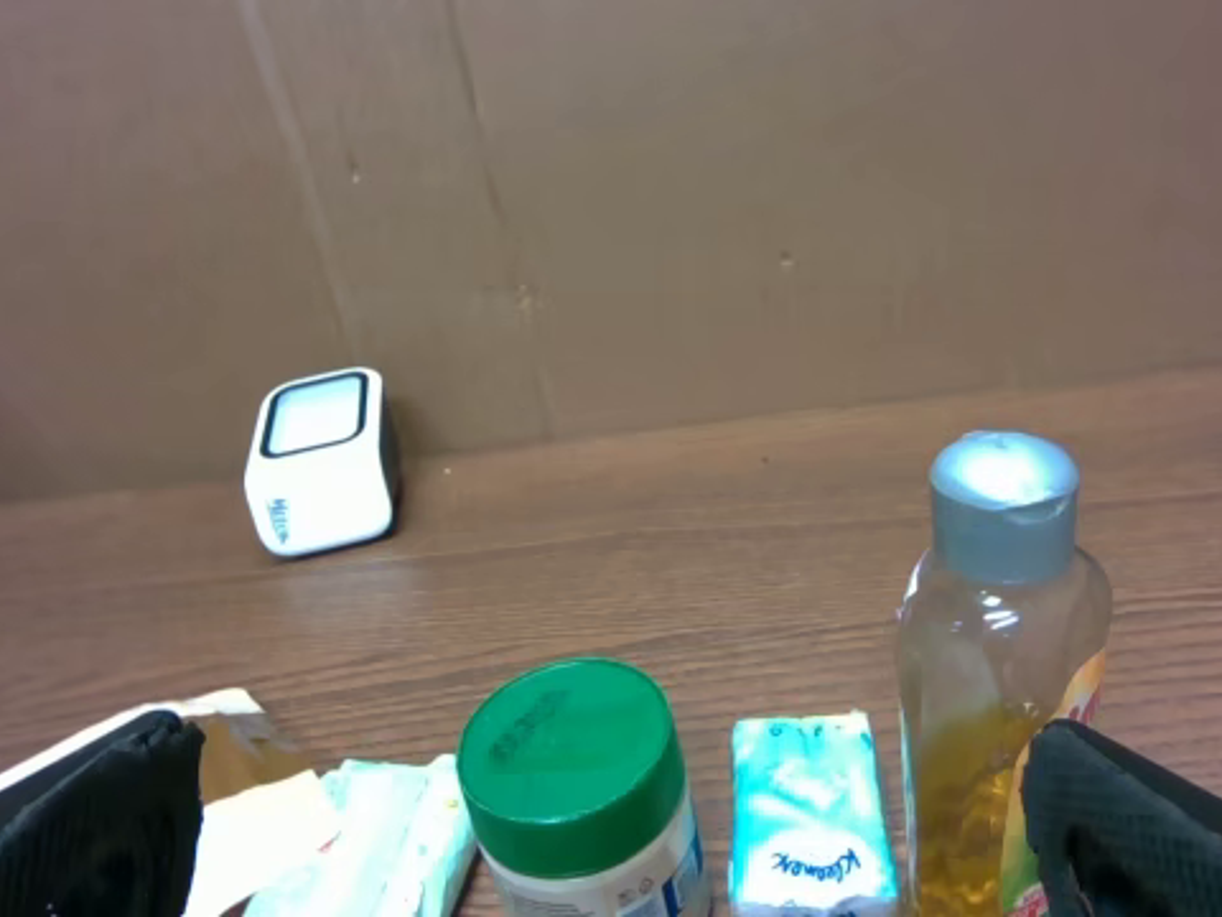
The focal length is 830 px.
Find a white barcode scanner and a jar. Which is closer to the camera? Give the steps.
White barcode scanner: pixel (322, 459), depth ≈ 53.2 cm
Jar: pixel (571, 767), depth ≈ 23.0 cm
Depths: 23.0 < 53.2
Closer: jar
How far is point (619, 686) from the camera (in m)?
0.26
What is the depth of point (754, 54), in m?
0.52
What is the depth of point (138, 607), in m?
0.53
